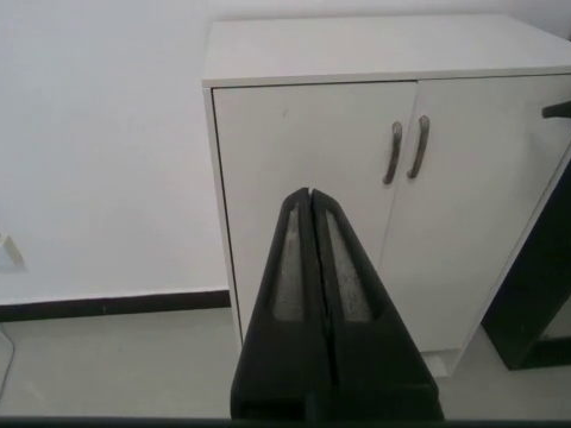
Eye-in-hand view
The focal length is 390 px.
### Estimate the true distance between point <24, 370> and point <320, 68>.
around 978mm

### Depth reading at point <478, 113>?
around 479mm

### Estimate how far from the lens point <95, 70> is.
around 655mm

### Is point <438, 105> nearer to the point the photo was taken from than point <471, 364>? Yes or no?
yes

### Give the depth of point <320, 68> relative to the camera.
around 434mm

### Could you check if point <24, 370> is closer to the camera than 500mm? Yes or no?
no

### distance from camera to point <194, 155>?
around 766mm

